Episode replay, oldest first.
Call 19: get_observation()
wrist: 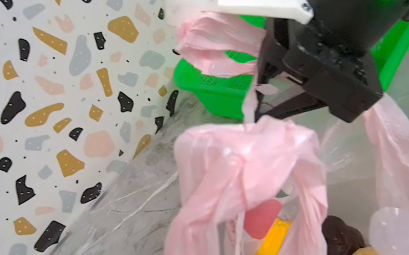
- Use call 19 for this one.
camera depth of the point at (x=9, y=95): 0.531m
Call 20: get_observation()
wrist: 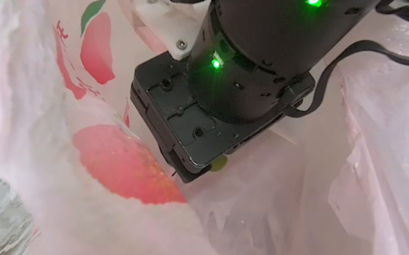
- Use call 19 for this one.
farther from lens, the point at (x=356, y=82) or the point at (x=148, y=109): the point at (x=148, y=109)
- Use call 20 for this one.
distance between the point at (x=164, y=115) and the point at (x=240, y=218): 0.141m
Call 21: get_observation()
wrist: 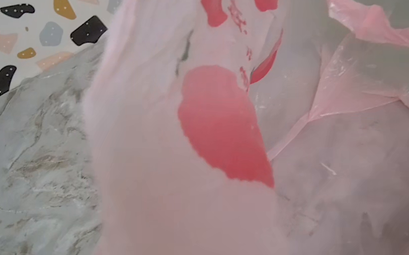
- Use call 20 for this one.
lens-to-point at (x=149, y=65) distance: 0.196m
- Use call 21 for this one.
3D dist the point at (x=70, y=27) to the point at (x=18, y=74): 0.111m
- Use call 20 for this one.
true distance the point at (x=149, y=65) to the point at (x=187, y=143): 0.047m
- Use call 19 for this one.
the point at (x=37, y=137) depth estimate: 0.569m
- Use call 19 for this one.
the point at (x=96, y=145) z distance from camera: 0.648m
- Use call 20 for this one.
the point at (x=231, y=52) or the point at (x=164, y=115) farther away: the point at (x=164, y=115)
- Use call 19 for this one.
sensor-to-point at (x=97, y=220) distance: 0.592m
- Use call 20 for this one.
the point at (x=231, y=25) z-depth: 0.139m
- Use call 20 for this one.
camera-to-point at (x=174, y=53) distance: 0.191m
